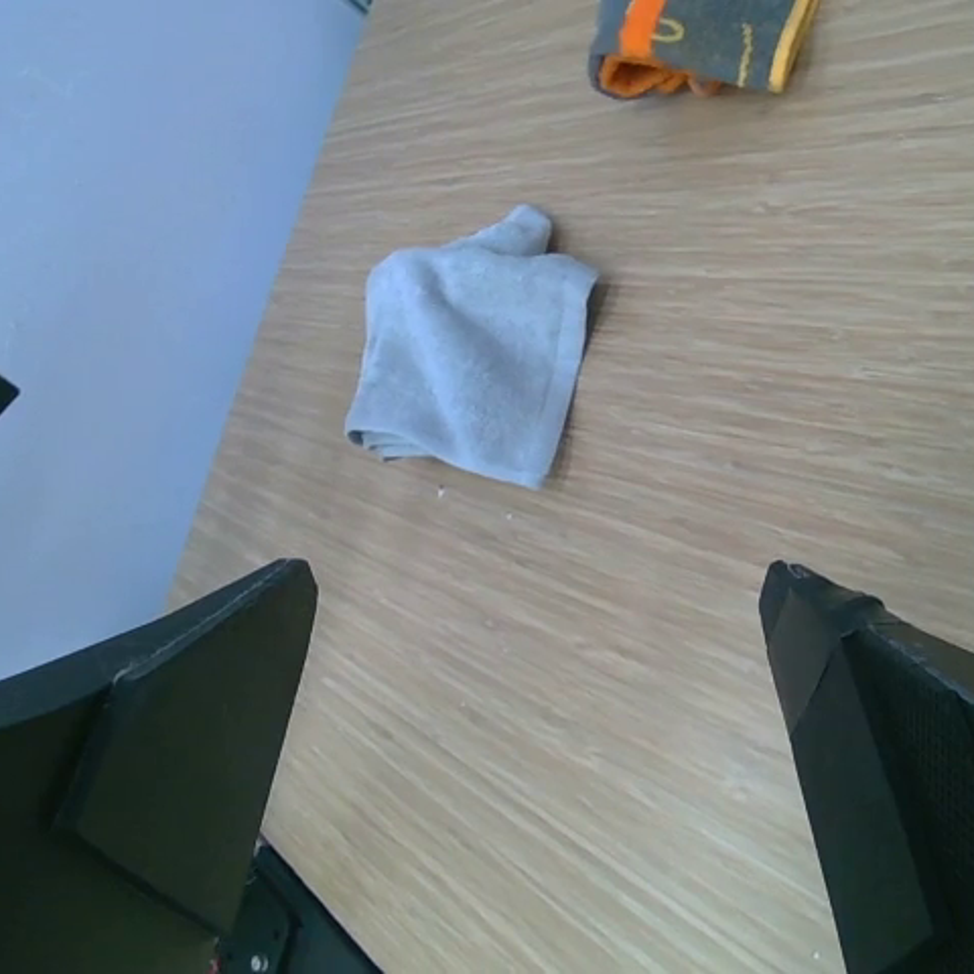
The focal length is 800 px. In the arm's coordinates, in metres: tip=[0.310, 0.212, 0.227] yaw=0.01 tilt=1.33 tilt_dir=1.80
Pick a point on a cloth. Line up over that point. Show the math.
Cloth: at (656, 45)
Where the gripper would land: (910, 692)
Gap right in the picture ~ -0.051 m
Gap up in the picture ~ 0.312 m
Picture right, in the arm's axes = (cos(yaw), sin(yaw)) = (cos(0.01), sin(0.01)) = (1.000, 0.010)
Picture up, in the arm's axes = (-sin(yaw), cos(yaw)) = (-0.010, 1.000)
Move = gap right * picture right + gap up * picture up = -0.051 * (1.000, 0.010) + 0.312 * (-0.010, 1.000) = (-0.054, 0.311) m
Target = tip + move = (0.310, 0.212) + (-0.054, 0.311) = (0.256, 0.523) m
Distance to move = sqrt((-0.054)**2 + 0.311**2) = 0.316 m
Lined up already (within 0.02 m)? 0.316 >= 0.02, so no
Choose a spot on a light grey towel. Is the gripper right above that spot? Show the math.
Light grey towel: at (475, 319)
Where the gripper would land: (910, 692)
Gap right in the picture ~ -0.194 m
Gap up in the picture ~ 0.221 m
Picture right, in the arm's axes = (cos(yaw), sin(yaw)) = (cos(0.01), sin(0.01)) = (1.000, 0.010)
Picture up, in the arm's axes = (-sin(yaw), cos(yaw)) = (-0.010, 1.000)
Move = gap right * picture right + gap up * picture up = -0.194 * (1.000, 0.010) + 0.221 * (-0.010, 1.000) = (-0.196, 0.219) m
Target = tip + move = (0.310, 0.212) + (-0.196, 0.219) = (0.114, 0.431) m
Distance to move = sqrt((-0.196)**2 + 0.219**2) = 0.294 m
Lined up (within 0.02 m)? 0.294 >= 0.02, so no
